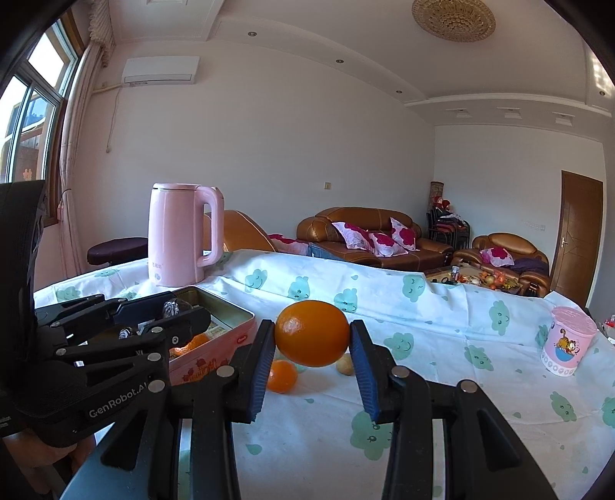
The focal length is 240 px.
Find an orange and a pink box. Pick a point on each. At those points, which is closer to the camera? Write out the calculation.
Orange: pixel (312, 330), depth ≈ 10.8 cm
Pink box: pixel (191, 367), depth ≈ 19.3 cm
Depths: 10.8 < 19.3
Answer: orange
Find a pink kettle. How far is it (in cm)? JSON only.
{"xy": [178, 261], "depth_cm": 43.6}
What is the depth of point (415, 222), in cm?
381.4
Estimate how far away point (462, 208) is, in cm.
351.7
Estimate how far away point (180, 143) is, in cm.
181.0
